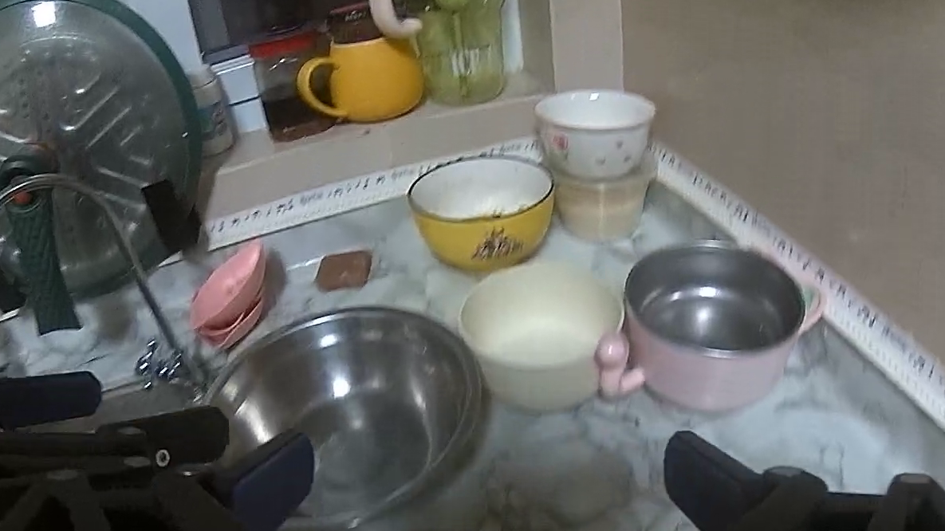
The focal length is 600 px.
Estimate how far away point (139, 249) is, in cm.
50.3
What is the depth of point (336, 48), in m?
0.514
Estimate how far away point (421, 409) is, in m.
0.405
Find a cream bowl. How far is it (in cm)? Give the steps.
Position in the image: (593, 135)
Edges: (538, 135), (649, 135)
Apparent size = 649 - 538 = 111 px
Physical size ~ 9.9 cm
Depth = focal length * physical size / apparent size = 600 * 9.9 / 111 = 53.5 cm
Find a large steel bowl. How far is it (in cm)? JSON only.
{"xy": [381, 387], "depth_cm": 42.5}
